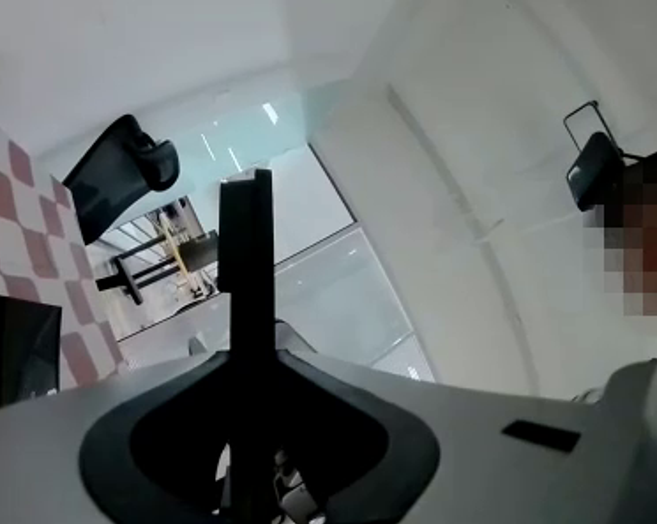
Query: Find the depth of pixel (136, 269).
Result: 9.3 feet
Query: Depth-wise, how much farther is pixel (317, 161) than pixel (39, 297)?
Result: 7.0 feet
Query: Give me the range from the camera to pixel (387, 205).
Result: 8.1 feet
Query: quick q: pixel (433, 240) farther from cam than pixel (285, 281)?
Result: Yes
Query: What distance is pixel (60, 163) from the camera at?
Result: 2.6 feet
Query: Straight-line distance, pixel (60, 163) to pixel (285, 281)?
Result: 5.8 feet
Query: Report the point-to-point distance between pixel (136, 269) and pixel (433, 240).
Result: 11.3 feet
